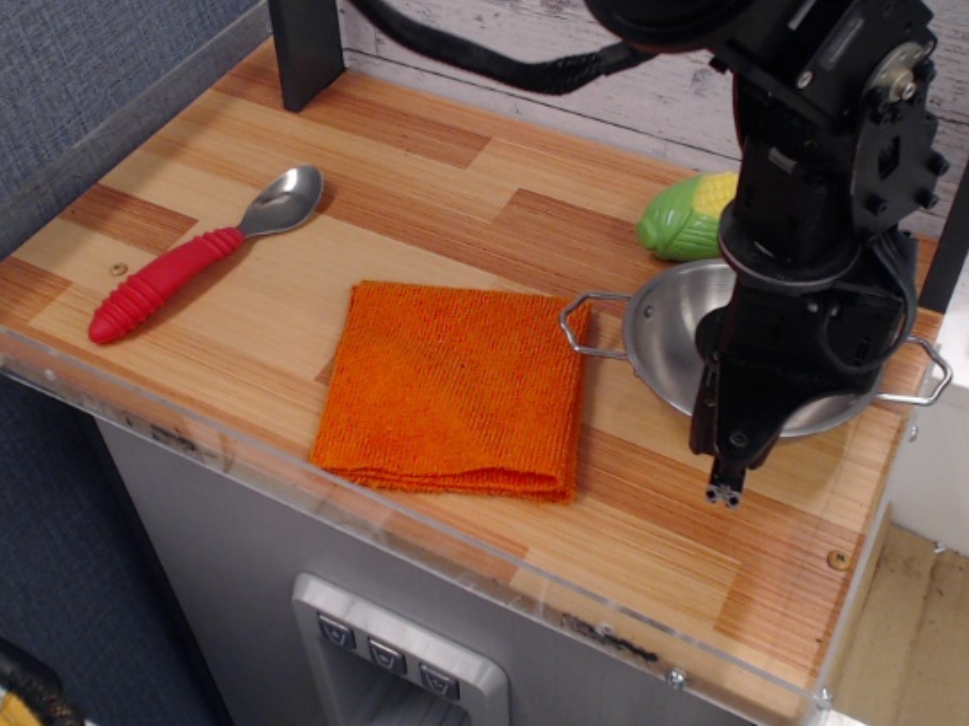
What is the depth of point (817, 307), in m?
0.309
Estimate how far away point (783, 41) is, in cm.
22.7
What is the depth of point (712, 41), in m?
0.198
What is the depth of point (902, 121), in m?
0.256
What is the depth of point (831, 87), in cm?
23.8
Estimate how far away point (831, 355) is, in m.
0.322
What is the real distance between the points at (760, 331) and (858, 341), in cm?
2.8
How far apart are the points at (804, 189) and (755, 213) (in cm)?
2.4
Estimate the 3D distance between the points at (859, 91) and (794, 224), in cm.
5.1
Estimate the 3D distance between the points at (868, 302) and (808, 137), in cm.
5.2
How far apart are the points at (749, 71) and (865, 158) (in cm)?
4.9
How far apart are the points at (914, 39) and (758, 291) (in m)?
0.089
